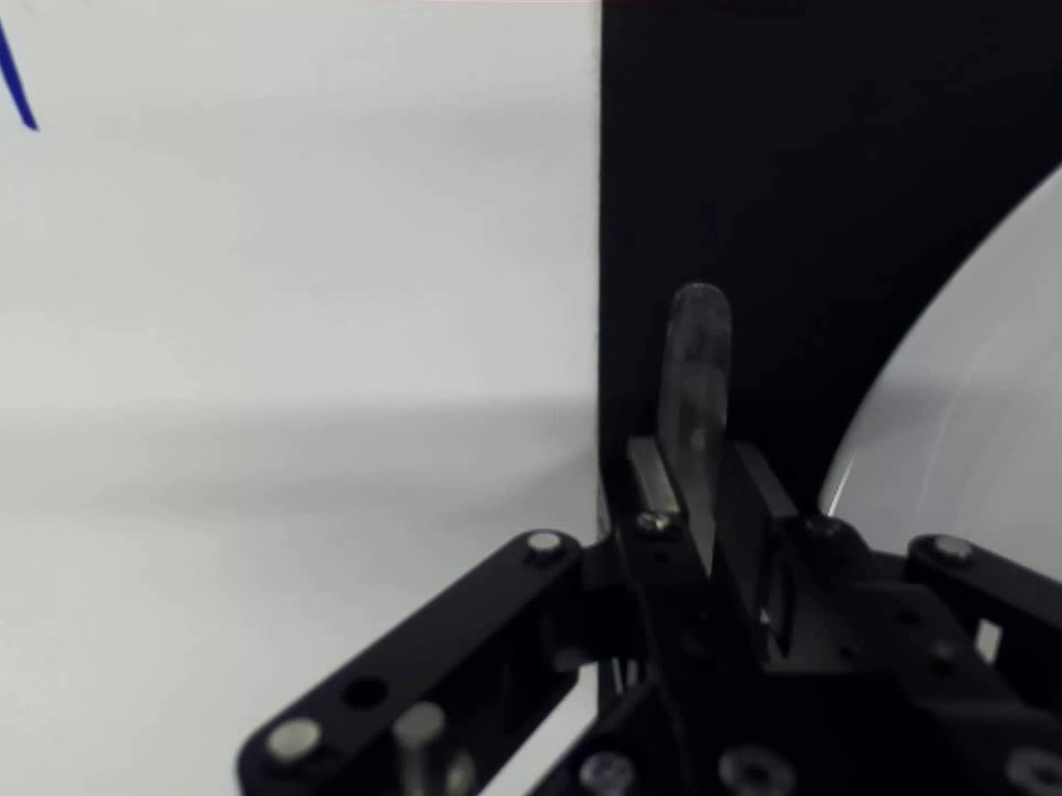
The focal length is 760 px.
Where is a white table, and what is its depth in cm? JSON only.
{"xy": [236, 276], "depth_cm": 15.0}
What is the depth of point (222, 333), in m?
0.16
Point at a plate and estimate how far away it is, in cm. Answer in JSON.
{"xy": [1043, 254], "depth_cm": 13.9}
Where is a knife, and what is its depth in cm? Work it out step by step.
Position in the image: (698, 358)
Opposite edges: (657, 423), (725, 430)
Apparent size = sqrt((725 - 657)^2 + (430 - 423)^2) = 68 px
Physical size: about 1.5 cm
Distance from the camera = focal length * physical size / apparent size = 760 * 1.5 / 68 = 16.8 cm
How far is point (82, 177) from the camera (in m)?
0.14
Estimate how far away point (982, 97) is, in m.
0.14
